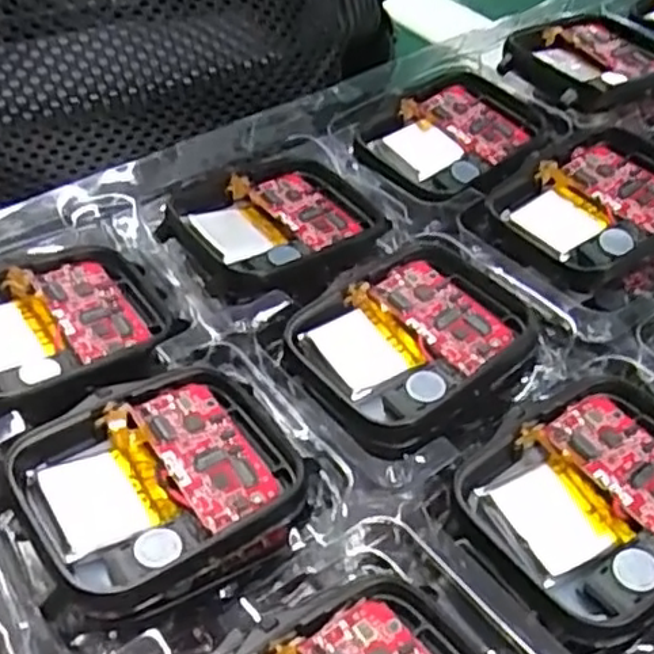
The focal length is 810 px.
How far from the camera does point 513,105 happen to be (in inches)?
8.64

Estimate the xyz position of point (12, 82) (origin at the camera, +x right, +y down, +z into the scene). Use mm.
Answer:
(-98, -77, 262)

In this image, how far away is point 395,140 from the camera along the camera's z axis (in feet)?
0.707

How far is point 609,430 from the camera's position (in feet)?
0.466

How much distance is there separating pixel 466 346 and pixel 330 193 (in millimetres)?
61

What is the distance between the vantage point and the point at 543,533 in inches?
5.11

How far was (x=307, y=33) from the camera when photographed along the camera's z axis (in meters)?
0.294

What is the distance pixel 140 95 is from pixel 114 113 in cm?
1.1

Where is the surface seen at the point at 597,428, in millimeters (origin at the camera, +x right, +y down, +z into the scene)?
(48, 18, 142)

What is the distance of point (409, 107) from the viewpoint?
22.0 cm

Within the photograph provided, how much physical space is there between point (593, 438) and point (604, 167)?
79mm

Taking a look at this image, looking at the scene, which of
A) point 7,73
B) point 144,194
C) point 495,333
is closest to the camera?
point 495,333

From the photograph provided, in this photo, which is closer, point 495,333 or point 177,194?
point 495,333

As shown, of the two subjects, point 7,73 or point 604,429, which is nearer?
point 604,429

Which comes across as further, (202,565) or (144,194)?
(144,194)

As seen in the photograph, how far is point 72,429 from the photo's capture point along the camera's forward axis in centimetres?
14.4

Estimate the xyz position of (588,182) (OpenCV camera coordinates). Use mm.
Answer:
(61, -34, 188)

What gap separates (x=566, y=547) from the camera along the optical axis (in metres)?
0.128

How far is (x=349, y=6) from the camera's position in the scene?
325 mm

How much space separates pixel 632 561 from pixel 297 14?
9.11 inches

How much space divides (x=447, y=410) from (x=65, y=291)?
0.085 m

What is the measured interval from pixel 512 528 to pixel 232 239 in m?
0.092

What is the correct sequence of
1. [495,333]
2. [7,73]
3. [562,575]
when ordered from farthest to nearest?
[7,73], [495,333], [562,575]
